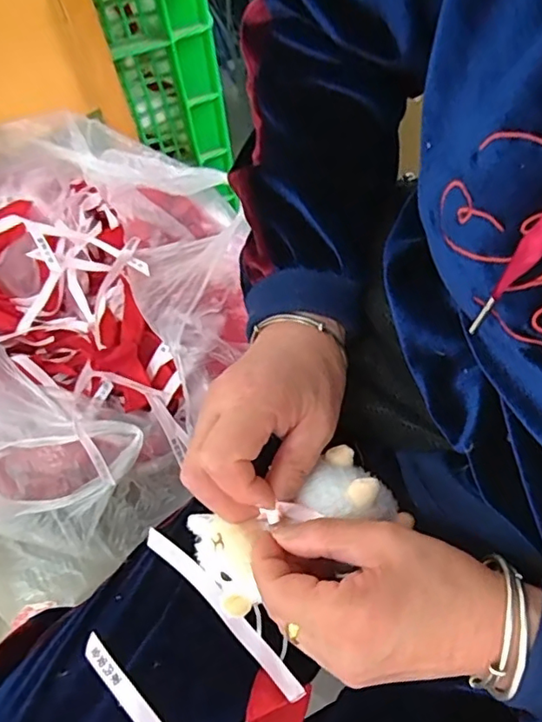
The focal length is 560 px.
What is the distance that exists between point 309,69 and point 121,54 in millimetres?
349

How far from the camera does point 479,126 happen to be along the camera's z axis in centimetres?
23.6

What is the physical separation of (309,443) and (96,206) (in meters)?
0.420

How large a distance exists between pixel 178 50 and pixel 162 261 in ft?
0.825

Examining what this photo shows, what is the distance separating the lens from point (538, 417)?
0.245 metres

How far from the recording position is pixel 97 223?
0.621m

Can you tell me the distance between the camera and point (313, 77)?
367 mm

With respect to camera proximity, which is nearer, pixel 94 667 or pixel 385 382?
pixel 94 667

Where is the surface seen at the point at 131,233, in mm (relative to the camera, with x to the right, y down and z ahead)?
(-133, -118, 587)

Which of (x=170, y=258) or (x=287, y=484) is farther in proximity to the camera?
(x=170, y=258)

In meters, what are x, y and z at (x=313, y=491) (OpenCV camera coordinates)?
(0.024, 0.074, 0.304)

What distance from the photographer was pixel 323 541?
0.271 meters

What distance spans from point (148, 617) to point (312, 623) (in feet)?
0.367

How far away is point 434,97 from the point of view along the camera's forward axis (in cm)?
27.5

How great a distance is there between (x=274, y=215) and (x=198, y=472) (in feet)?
0.555

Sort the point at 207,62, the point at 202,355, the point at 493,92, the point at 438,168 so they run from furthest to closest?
the point at 207,62
the point at 202,355
the point at 438,168
the point at 493,92

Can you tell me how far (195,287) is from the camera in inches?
21.28

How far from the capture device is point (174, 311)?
0.532m

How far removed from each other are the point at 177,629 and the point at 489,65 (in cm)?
31.1

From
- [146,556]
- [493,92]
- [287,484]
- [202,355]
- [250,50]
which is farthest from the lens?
[202,355]

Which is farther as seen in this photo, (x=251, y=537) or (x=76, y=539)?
(x=76, y=539)

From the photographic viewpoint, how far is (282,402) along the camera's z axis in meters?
0.288

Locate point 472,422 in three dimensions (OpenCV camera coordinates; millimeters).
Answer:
(105, 33, 279)
